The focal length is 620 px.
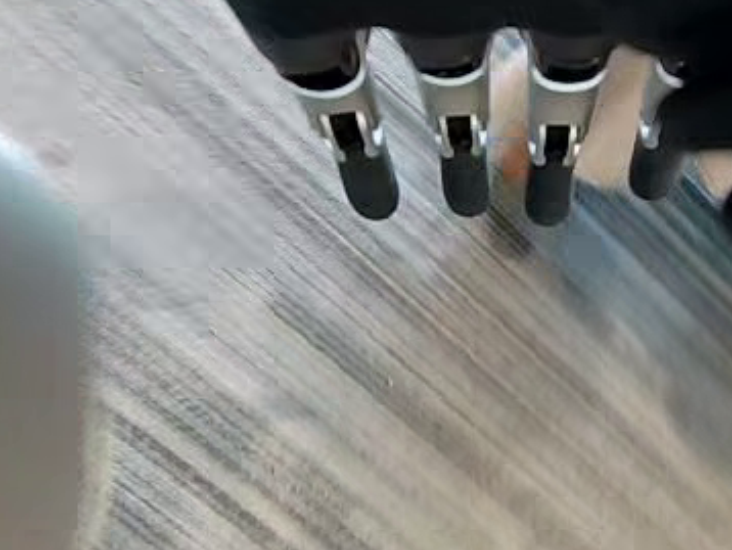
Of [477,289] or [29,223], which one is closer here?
[29,223]

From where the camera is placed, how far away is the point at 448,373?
0.554m

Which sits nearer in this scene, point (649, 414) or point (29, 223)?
point (29, 223)

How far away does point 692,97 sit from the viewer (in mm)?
66

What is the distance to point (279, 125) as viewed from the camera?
1.813 feet

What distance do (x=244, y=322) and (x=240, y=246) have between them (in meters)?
0.062

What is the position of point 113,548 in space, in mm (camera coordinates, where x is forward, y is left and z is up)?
(517, 183, -204)

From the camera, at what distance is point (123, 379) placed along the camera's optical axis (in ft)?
1.715

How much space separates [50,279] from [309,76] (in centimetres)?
7.0

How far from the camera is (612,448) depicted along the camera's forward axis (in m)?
0.565

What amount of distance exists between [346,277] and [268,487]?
0.181m

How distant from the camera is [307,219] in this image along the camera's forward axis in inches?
21.73

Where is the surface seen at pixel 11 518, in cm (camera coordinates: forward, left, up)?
(14.0, 6.8, -4.8)

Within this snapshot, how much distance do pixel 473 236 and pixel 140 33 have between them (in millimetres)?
319

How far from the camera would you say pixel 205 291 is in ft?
1.749

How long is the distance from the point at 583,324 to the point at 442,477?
0.632 feet

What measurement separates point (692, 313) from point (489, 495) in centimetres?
27.5

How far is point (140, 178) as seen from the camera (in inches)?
21.04

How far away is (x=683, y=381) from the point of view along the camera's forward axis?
0.582 m

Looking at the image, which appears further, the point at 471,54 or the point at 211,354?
the point at 211,354

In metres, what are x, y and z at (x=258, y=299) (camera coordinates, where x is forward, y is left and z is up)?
(0.539, 0.085, -0.020)
